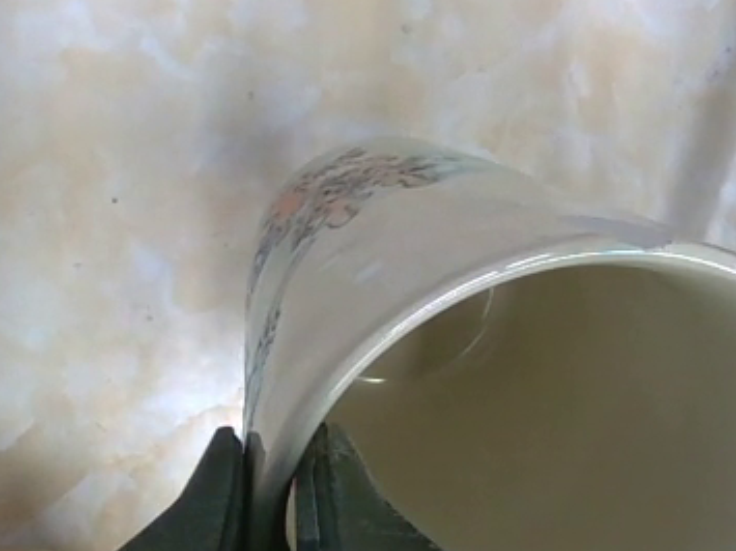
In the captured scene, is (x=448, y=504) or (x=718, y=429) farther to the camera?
(x=448, y=504)

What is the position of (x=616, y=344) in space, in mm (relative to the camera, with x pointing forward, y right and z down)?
(191, 51, 15)

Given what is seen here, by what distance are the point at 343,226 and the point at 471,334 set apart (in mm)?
79

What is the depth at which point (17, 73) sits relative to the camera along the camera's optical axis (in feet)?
0.86

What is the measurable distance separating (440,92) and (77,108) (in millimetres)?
130

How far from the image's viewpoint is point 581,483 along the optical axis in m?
0.19

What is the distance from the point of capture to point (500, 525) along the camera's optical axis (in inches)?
7.63

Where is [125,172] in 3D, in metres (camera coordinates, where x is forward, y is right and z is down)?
(0.280, -0.077, -0.032)

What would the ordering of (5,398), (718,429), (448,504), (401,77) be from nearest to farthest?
(718,429)
(448,504)
(5,398)
(401,77)

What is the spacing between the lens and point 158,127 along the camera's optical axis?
0.28 meters

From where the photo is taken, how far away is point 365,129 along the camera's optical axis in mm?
318

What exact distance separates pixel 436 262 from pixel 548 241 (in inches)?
0.63

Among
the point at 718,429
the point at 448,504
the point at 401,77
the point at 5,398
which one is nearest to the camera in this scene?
the point at 718,429

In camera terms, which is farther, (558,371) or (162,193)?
(162,193)

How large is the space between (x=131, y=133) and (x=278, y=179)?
5.2cm

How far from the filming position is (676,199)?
0.39m

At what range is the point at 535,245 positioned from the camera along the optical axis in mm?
122

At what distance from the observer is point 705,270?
0.13m

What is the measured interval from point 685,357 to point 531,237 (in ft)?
0.20

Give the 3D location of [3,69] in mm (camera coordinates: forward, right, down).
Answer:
(261, -109, -61)

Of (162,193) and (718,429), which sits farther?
(162,193)

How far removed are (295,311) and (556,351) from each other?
0.08 m

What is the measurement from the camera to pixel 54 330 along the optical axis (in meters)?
0.27
